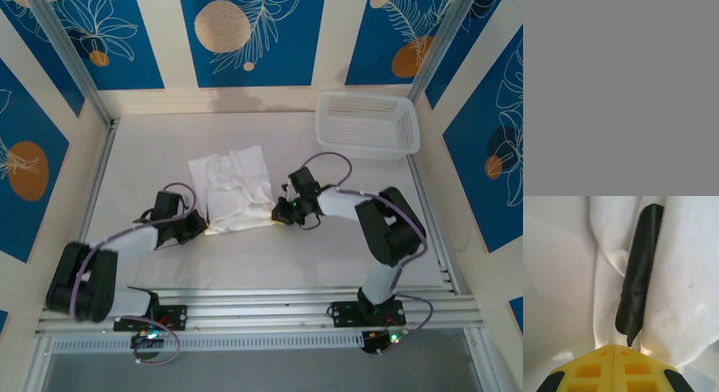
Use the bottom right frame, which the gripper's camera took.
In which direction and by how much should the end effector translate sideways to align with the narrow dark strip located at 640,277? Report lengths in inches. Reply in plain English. The arm's lateral step to align the jaws with the narrow dark strip located at 640,277 is 0.6 inches right.
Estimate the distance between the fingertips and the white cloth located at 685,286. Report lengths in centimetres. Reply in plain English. The gap from the gripper tips to the white cloth located at 685,286 is around 5.8 centimetres.
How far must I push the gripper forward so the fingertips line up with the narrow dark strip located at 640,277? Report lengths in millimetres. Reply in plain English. The forward distance from the fingertips along the gripper's axis to the narrow dark strip located at 640,277 is 15 millimetres.
